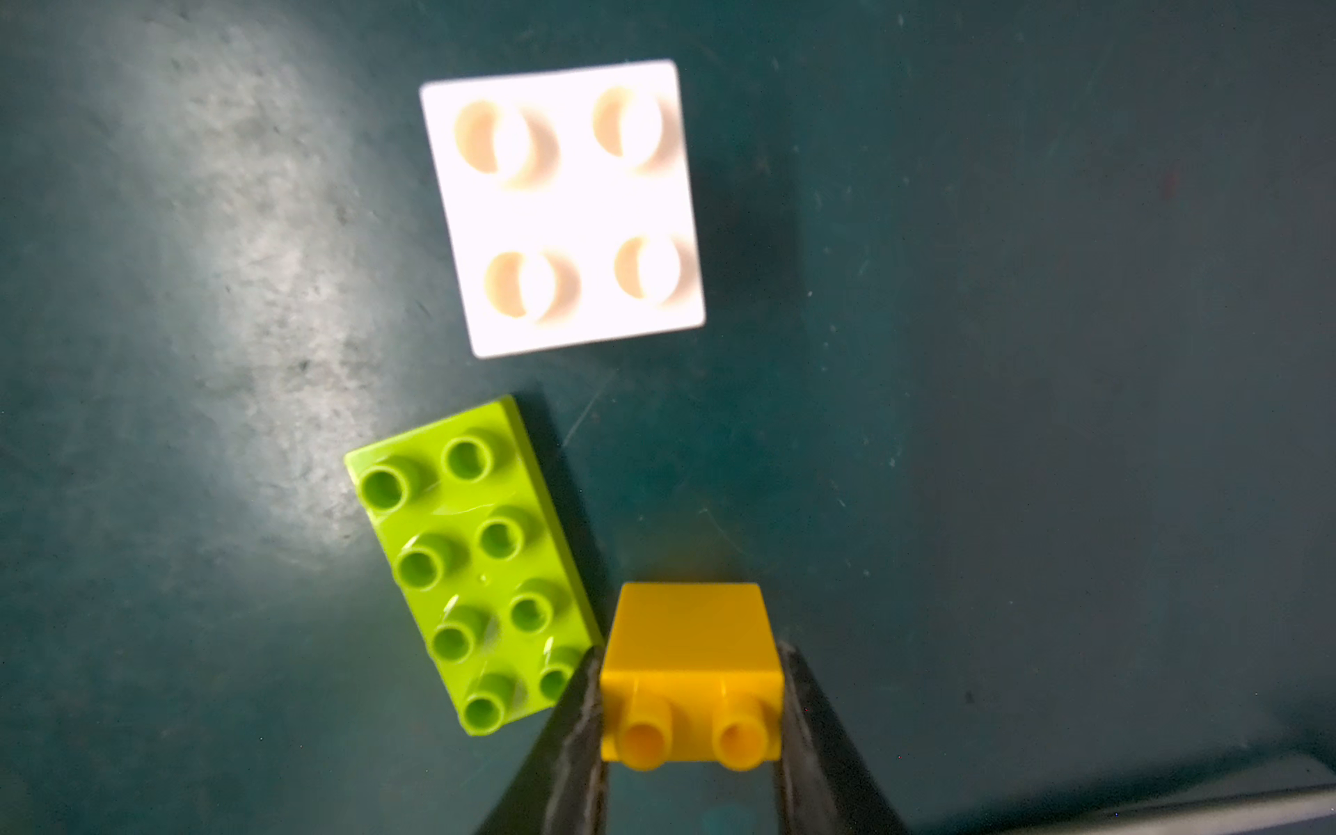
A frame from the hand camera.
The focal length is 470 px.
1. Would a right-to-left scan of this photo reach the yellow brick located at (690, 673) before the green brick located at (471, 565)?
yes
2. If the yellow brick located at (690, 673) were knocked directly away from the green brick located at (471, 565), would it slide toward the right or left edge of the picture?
right
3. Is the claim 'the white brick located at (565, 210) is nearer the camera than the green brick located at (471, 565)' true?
yes
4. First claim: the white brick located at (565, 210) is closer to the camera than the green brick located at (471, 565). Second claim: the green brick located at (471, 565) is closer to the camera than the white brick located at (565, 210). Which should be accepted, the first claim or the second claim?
the first claim
